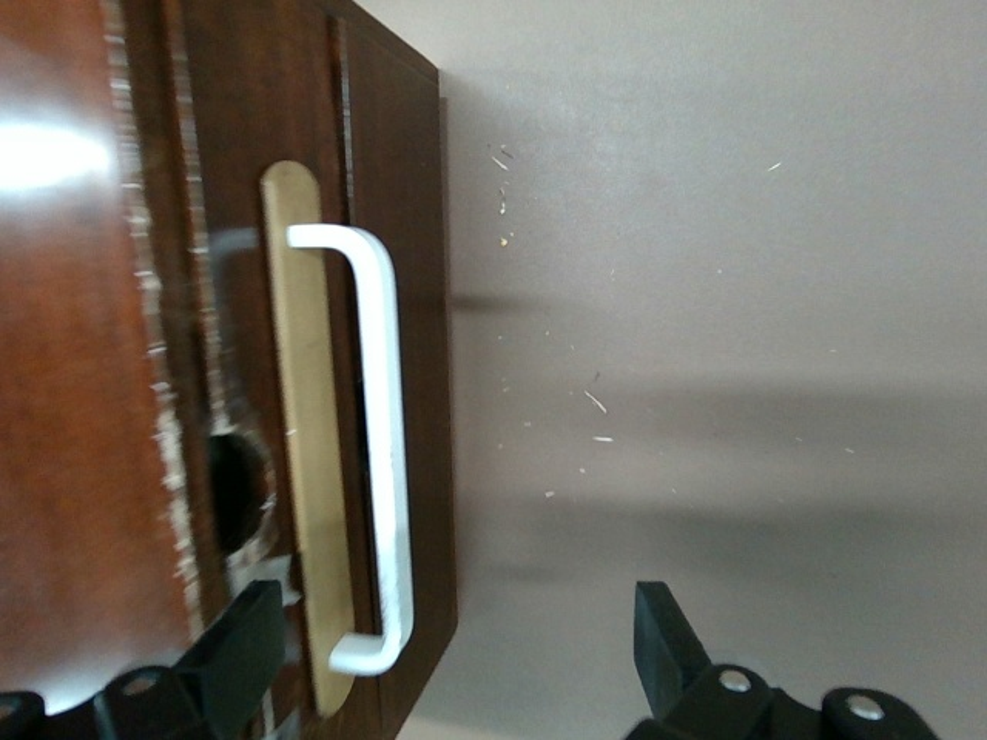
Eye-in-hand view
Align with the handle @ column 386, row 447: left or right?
left
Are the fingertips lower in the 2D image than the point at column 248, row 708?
no
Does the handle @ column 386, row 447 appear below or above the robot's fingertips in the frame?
above
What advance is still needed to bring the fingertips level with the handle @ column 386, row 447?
4.0 cm
